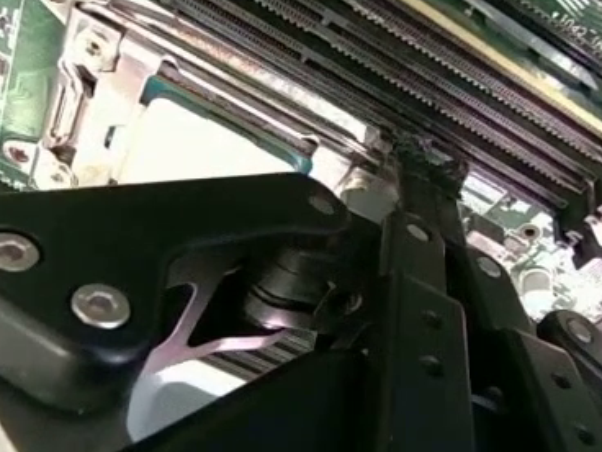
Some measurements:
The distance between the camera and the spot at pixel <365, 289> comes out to 4.4 inches.
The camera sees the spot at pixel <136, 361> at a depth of 2.9 inches.
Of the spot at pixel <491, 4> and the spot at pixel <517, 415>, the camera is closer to the spot at pixel <517, 415>.
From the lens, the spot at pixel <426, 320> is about 3.6 inches away.
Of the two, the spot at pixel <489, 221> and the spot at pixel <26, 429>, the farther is the spot at pixel <489, 221>.
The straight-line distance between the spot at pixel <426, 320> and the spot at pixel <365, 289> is 0.9 inches.
